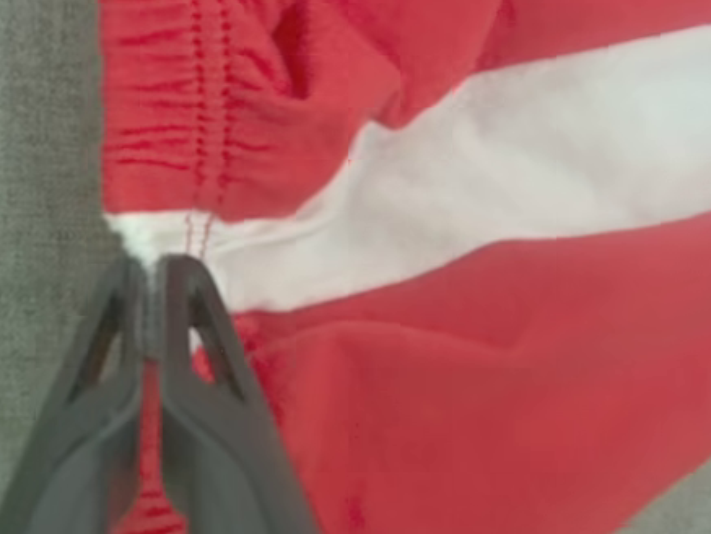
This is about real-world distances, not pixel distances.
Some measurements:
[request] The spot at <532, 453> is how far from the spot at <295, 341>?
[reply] 5.2 centimeters
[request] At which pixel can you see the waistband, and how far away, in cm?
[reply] <165, 62>, 10.9 centimeters
